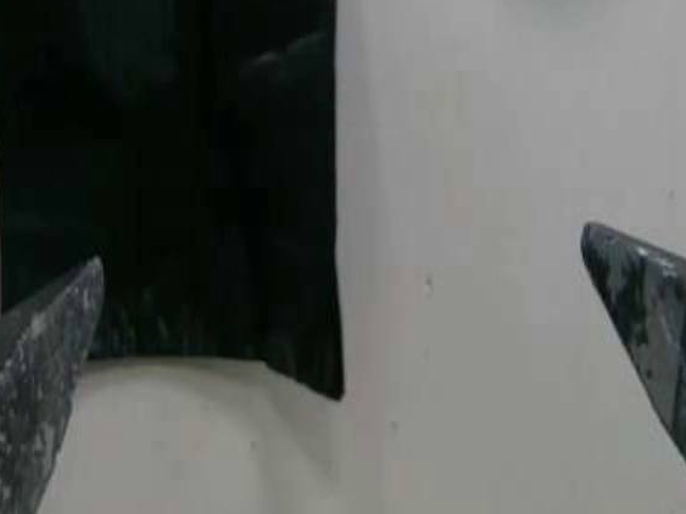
Relative to the camera, point (x=138, y=437) sits at a depth of 46.8 cm.
The distance separating point (x=172, y=228) and point (x=138, y=437) is roughly 13.4 cm.
Straight-line distance, point (x=517, y=249) to point (x=127, y=242): 28.0 cm.
The distance from the camera to point (x=148, y=492) is 47.1 cm.
Point (x=11, y=179) has a depth from the camera of 43.9 cm.
The distance between the camera and point (x=127, y=242) comes out to 43.7 cm.
Point (x=172, y=228) sits 43.0 cm from the camera.
In camera coordinates, point (x=517, y=249) has a depth of 41.2 cm.
